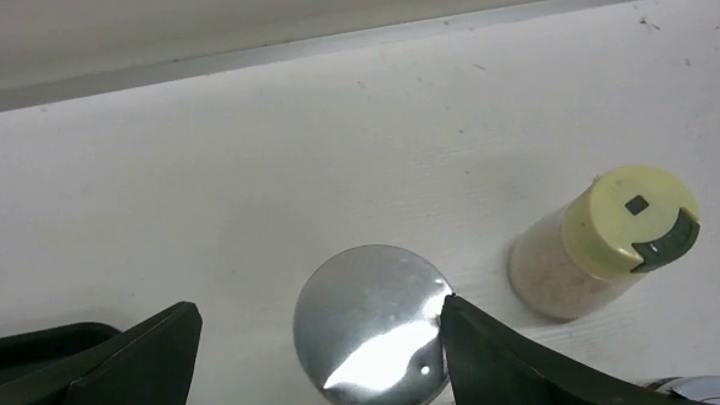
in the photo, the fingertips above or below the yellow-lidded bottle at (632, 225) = below
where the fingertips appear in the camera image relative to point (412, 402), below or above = above
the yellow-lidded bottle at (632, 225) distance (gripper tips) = 15.0 cm
